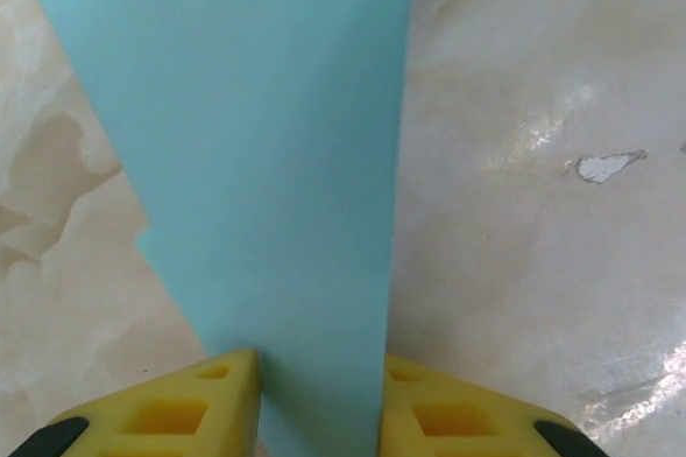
In the wrist camera image, pointing straight at the white fleck at [607, 166] requires the gripper to move up.
The lateral correction needed for the white fleck at [607, 166] is to the right.
